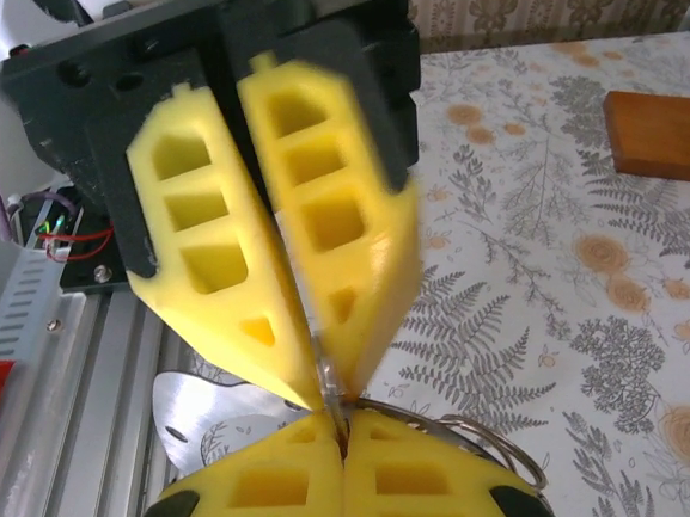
Of the pair the point at 633,313 and the point at 516,154, the one farther out is the point at 516,154.
Of the pair the point at 353,226 and the point at 506,388, the one farther out is the point at 506,388.
Measured from the camera, the point at 600,448 is 27.6cm away.
The segment joining the point at 600,448 and the point at 335,133 has a length of 27.8cm.
Measured point to point, the point at 506,388 and the point at 633,313 are 11.8cm apart.
The distance from the camera to the point at 335,133 is 8.9cm.
Relative to the camera, the point at 179,61 sits at a depth of 10.2cm.
In the real scene, the point at 516,154 and the point at 179,61 are separated by 41.7cm, point to point.
